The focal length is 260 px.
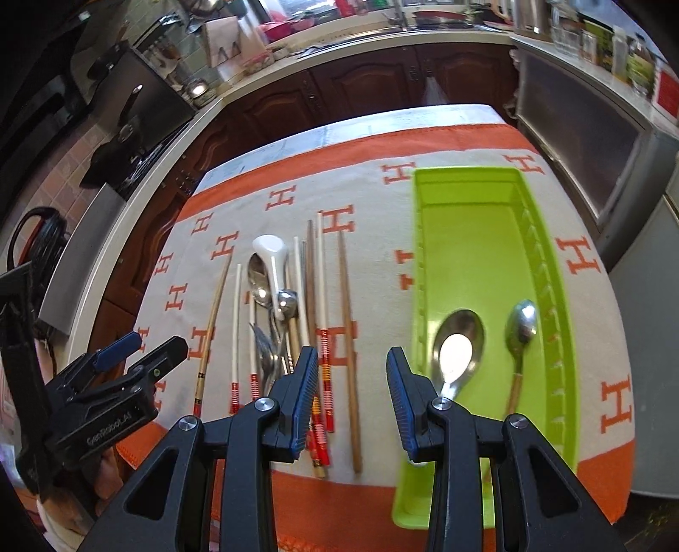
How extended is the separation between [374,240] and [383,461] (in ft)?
0.691

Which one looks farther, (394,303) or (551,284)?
(394,303)

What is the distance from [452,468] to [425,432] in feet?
0.061

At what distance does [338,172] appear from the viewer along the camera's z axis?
349 mm

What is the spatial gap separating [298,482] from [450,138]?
46.4 cm

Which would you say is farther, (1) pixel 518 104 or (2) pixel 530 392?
(1) pixel 518 104

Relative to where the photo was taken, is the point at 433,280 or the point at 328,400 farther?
the point at 433,280

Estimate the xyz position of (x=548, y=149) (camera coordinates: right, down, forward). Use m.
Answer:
(0.595, -0.427, 0.523)

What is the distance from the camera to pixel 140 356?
31.2 centimetres

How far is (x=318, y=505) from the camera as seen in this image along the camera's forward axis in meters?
0.162

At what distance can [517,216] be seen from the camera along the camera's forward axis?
224 mm

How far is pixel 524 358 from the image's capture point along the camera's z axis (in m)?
0.171

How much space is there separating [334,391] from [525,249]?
0.222 metres

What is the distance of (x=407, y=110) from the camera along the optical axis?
1.334 feet

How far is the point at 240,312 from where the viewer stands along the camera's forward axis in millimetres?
281

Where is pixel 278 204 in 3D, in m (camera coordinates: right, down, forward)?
(-0.105, -0.127, 0.354)

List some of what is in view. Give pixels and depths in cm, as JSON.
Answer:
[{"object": "smaller wooden-handled spoon", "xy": [521, 329], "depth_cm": 17.3}, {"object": "large metal spoon", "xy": [456, 353], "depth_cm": 18.7}, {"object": "white ceramic spoon", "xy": [272, 263], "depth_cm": 26.8}, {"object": "orange-and-cream cloth", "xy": [382, 238], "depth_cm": 26.9}, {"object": "green tray", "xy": [565, 306], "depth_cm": 13.9}]

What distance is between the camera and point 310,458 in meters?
0.185
